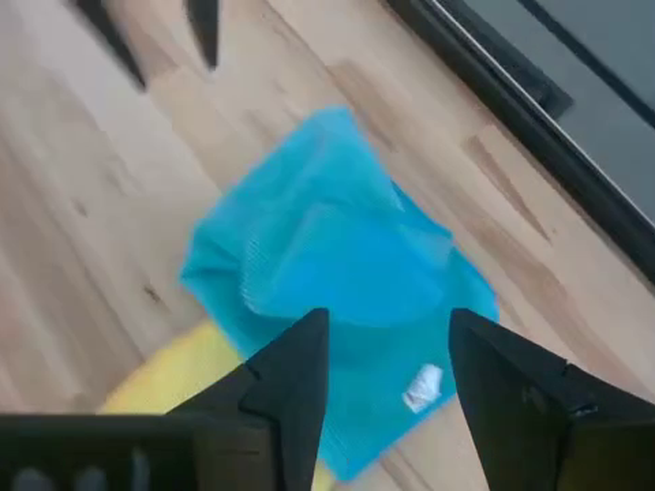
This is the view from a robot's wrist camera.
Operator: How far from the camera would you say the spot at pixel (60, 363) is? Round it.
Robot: It's roughly 26 cm from the lens.
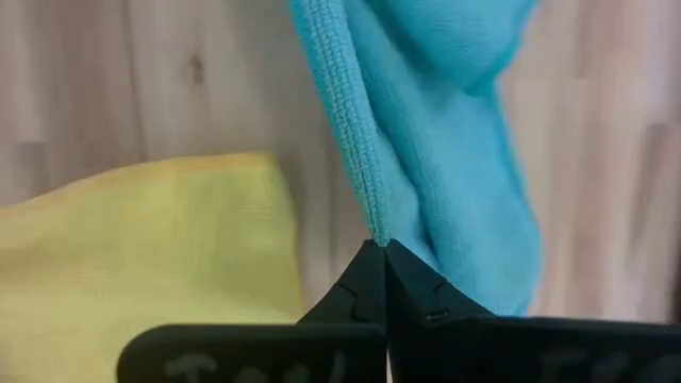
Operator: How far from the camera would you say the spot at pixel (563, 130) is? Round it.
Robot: It's roughly 19 cm from the lens.
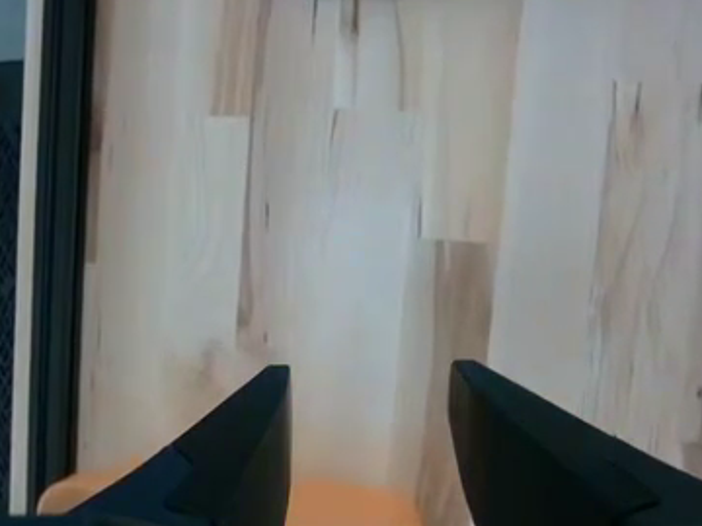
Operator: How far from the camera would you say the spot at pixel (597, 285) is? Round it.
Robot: It's roughly 30 cm from the lens.
